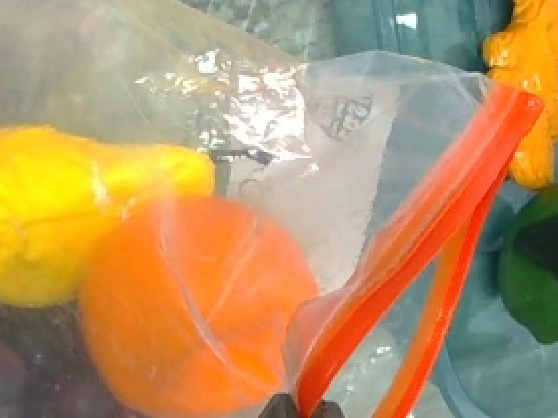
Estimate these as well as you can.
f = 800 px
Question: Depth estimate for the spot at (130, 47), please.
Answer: Maybe 35.0 cm.

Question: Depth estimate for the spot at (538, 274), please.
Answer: Maybe 41.9 cm.

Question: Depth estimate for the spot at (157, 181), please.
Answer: Maybe 27.1 cm.

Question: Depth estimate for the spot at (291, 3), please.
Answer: Maybe 39.7 cm.

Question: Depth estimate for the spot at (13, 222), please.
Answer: Maybe 25.6 cm.

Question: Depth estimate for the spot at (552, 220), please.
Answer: Maybe 39.5 cm.

